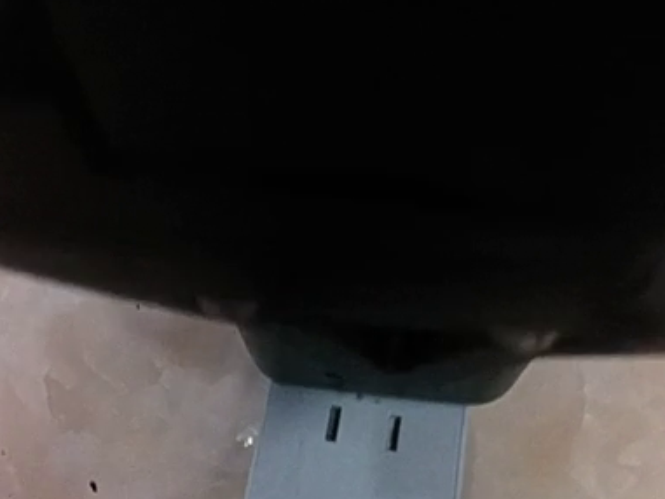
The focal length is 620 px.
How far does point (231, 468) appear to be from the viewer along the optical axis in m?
0.15

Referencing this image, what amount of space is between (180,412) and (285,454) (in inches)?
1.90

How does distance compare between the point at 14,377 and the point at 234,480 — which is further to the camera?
the point at 14,377

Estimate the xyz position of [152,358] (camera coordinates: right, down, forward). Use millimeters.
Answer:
(-52, 31, 172)

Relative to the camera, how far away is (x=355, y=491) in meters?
0.12

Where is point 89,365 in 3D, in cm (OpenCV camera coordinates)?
(-7.3, 3.4, 17.4)

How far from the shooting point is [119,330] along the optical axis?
0.586 feet

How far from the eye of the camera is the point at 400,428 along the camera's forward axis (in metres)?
0.13

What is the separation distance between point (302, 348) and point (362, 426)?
0.089 feet

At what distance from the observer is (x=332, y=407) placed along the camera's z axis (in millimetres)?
130

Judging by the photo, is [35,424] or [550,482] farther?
[35,424]

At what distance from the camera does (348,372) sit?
11.9 centimetres

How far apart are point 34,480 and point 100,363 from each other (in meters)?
0.04

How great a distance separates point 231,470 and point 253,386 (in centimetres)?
2.4

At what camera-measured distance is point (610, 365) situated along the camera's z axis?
0.500 feet

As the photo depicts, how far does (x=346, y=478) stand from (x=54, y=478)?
9.1 cm

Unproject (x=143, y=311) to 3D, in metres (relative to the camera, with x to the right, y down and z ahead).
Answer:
(-0.057, 0.018, 0.181)

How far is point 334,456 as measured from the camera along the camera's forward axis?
0.409ft

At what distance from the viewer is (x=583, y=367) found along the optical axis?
0.15m

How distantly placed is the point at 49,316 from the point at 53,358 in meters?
0.01
